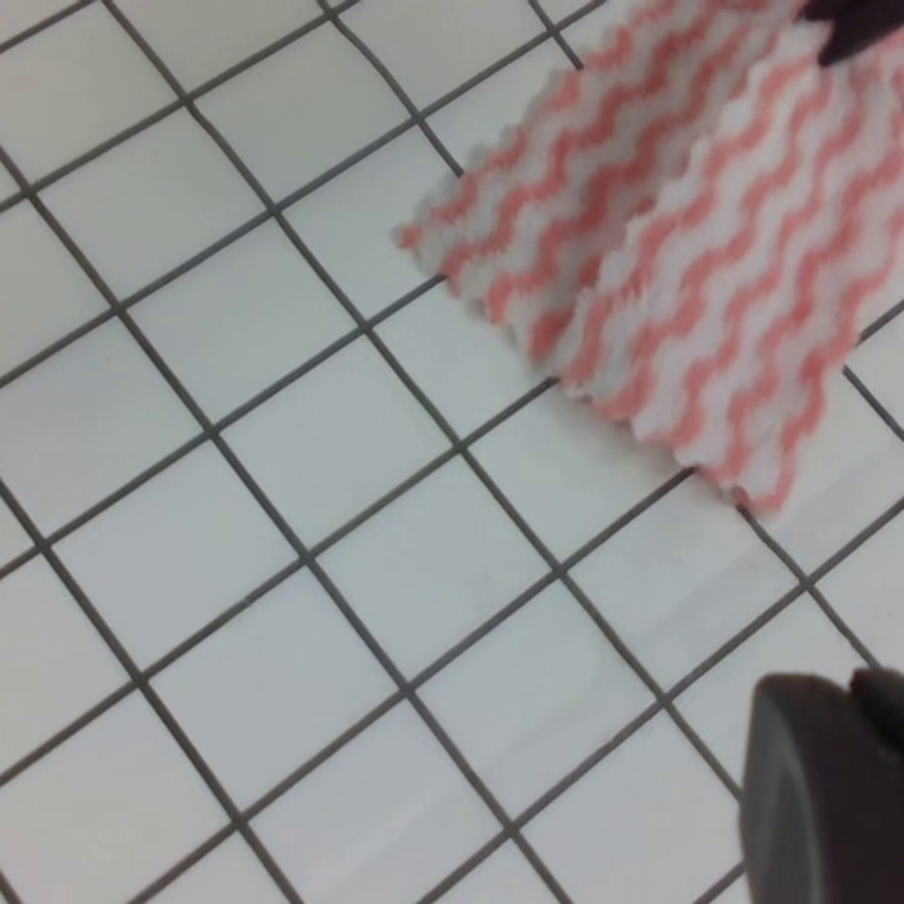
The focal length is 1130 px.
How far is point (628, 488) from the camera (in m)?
0.292
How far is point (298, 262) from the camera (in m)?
0.305
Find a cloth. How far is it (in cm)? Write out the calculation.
Location: (677, 236)
Edges: (546, 91), (892, 262)
Apparent size = sqrt((892 - 546)**2 + (262 - 91)**2) = 386 px
True size ~ 10.7 cm
Depth = focal length * true size / apparent size = 1130 * 10.7 / 386 = 31.3 cm
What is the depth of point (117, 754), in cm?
26.6
